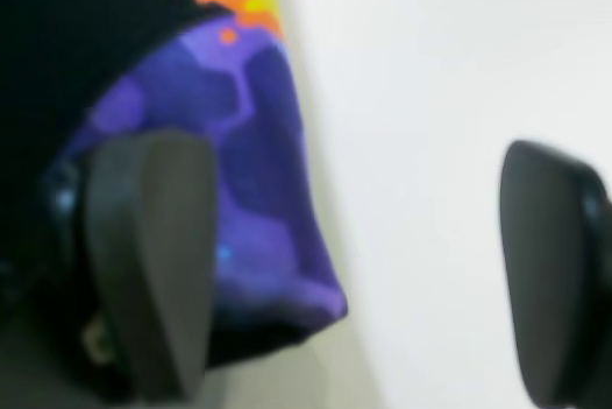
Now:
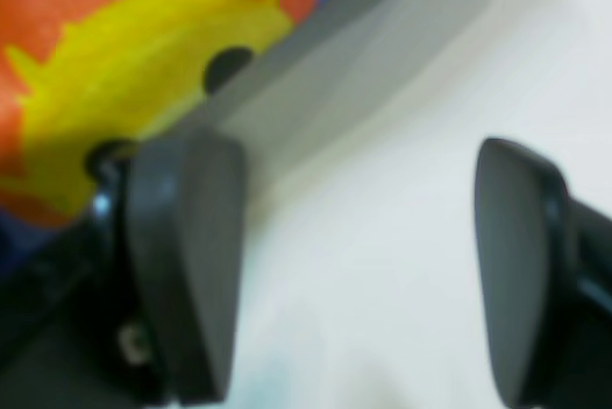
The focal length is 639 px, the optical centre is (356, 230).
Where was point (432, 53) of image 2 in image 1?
[282, 368]
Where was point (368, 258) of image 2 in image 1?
out of view
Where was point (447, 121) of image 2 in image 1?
out of view
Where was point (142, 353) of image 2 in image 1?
on the gripper
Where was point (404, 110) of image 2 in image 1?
out of view
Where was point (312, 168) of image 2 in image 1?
out of view
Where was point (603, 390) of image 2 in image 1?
on the gripper
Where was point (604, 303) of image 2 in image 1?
on the gripper
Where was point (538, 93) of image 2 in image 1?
out of view
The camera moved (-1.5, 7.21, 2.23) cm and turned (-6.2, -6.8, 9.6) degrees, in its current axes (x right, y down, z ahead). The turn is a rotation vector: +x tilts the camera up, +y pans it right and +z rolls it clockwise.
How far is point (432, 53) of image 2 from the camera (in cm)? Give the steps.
Same point in image 1: (282, 368)
Lens distortion: small
With the camera's turn undone = (282, 368) rotated by (6.2, 6.8, -9.6) degrees = (376, 301)
Parallax in y = 301 - 53 = 248 px
Pixels from centre = 301 - 230 = 71 px
Depth = (focal length · move down - pixels from centre · move ahead) / parallax = (639 · 7.21 - 71 · 2.23) / 248 = (4607.19 - 158.33) / 248 = 4448.86 / 248 = 17.9 cm
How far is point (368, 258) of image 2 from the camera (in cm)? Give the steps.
Same point in image 1: out of view, so can't triangulate
Depth ≈ 17.4 cm
